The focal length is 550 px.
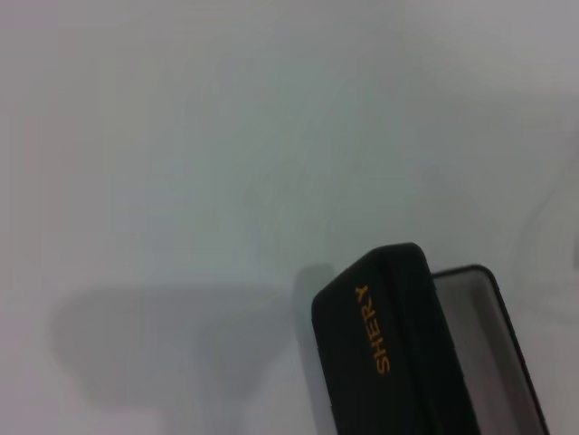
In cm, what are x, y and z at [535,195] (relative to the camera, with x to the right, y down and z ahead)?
(11.7, -1.1, 25.8)

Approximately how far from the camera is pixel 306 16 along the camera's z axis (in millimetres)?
275

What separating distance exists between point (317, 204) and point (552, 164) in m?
0.119

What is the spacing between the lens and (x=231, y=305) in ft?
0.708

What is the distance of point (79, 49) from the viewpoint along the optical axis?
25.0cm

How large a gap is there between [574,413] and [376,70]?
174 millimetres

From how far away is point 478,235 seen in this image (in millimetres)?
246

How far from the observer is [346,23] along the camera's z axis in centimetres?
27.7

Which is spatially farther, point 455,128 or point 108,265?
point 455,128

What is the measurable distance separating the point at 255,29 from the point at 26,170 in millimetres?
123

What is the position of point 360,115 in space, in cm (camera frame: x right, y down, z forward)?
(3.6, -4.9, 25.8)

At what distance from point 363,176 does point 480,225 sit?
0.187ft

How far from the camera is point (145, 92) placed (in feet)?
0.804

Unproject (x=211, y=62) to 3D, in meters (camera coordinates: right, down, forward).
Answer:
(-0.033, -0.073, 0.256)

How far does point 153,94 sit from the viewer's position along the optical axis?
24.5 centimetres

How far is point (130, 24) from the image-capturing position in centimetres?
25.8

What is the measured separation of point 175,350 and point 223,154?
8.5 centimetres

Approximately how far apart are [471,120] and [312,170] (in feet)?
0.280

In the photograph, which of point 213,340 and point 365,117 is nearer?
point 213,340

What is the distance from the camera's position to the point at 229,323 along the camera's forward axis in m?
0.214
